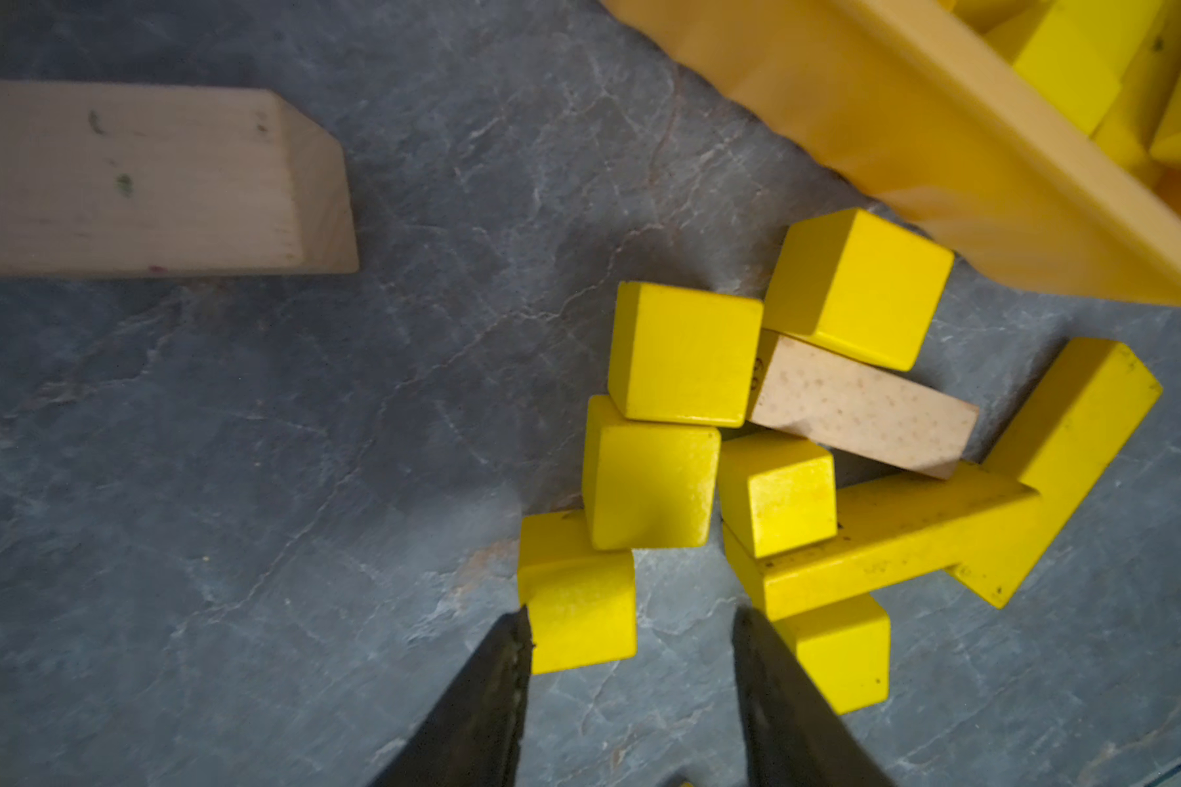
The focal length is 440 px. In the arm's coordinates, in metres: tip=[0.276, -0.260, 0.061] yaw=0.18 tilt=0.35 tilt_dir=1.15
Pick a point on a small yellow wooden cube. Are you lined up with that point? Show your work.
Small yellow wooden cube: pixel (578, 599)
Spot straight below the gripper: (608, 587)
Gap right in the image ~ -0.008 m
Gap up in the image ~ -0.002 m
Image right, in the arm's axes = (cos(yaw), sin(yaw)) = (cos(0.18), sin(0.18)) = (0.984, 0.179)
Image up, in the arm's axes = (-sin(yaw), cos(yaw)) = (-0.179, 0.984)
Move = gap right * image right + gap up * image up = -0.008 * (0.984, 0.179) + (-0.002) * (-0.179, 0.984) = (-0.008, -0.003) m
New position = tip + move = (0.276, -0.260) + (-0.008, -0.003) = (0.268, -0.263) m
Length of the move = sqrt((-0.008)**2 + (-0.003)**2) = 0.009 m
Lined up (within 0.02 m)? 0.009 < 0.02, so yes
